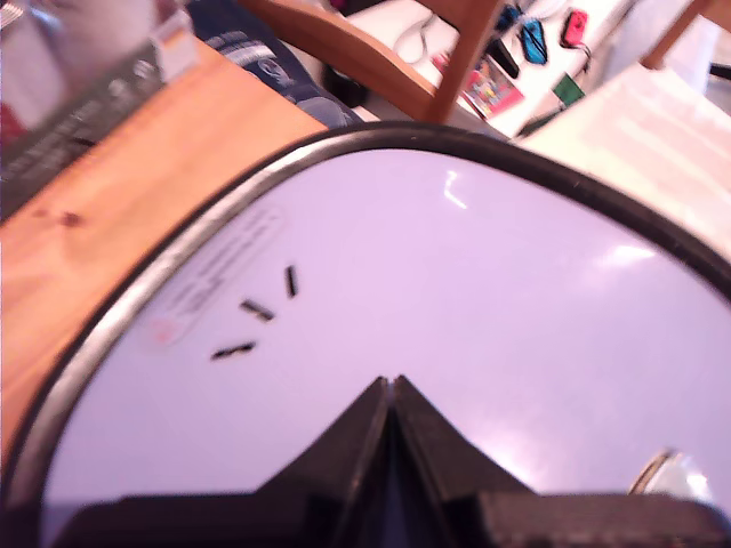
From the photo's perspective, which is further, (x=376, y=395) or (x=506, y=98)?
(x=506, y=98)

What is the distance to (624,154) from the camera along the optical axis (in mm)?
937

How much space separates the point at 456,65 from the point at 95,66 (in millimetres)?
423

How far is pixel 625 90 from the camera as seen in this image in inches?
39.73

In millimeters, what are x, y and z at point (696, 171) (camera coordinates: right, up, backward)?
(597, 184, -950)

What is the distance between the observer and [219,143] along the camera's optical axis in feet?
1.426

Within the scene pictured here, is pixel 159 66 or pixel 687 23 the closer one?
pixel 159 66

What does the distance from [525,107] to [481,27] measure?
20.66 inches

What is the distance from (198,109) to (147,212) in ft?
0.359

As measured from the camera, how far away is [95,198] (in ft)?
1.287

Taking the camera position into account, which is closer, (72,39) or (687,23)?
(72,39)

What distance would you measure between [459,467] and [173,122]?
42.2cm

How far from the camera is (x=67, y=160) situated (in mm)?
393

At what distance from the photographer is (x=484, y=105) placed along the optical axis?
3.439 feet

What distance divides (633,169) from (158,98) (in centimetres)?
81.0

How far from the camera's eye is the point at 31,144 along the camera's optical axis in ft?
1.172

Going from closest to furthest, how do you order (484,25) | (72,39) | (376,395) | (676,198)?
(376,395), (72,39), (484,25), (676,198)

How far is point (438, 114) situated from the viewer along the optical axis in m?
0.720

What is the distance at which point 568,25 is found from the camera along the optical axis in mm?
1216

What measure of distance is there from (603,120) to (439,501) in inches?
40.72

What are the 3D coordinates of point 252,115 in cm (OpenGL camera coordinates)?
(-10.2, 13.7, -45.4)

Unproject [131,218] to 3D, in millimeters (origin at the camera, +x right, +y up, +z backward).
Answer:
(-179, 40, -390)

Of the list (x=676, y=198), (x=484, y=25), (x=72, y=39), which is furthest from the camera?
(x=676, y=198)
